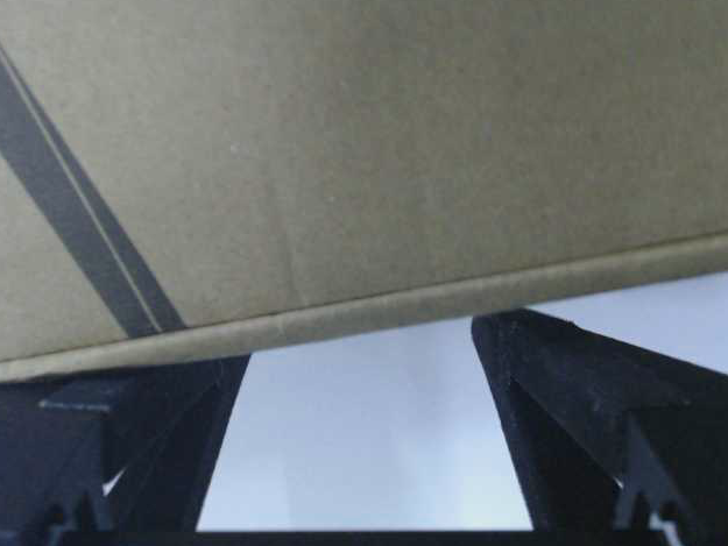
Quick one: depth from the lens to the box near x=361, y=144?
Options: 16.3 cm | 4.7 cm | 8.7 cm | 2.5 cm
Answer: 8.7 cm
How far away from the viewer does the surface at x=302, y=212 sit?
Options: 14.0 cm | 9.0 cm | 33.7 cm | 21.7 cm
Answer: 9.0 cm
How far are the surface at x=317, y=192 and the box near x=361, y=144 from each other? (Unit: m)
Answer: 0.008 m
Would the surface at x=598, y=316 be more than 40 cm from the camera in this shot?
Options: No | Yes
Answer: No
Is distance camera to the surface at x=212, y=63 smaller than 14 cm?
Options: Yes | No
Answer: Yes
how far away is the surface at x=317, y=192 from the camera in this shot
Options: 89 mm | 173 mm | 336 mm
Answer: 89 mm
